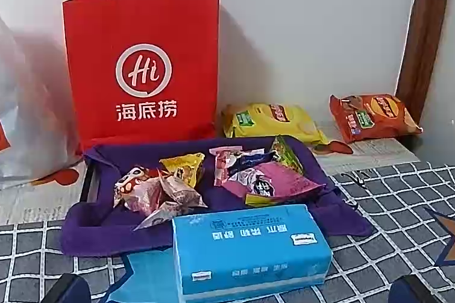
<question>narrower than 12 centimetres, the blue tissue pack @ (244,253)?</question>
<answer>yes</answer>
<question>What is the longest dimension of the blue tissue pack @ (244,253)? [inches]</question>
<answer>I'd put the blue tissue pack @ (244,253) at 6.1 inches.</answer>
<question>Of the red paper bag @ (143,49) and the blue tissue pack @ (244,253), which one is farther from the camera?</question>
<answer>The red paper bag is the more distant one.</answer>
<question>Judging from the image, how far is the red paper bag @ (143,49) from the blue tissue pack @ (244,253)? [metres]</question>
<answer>~0.333 metres</answer>
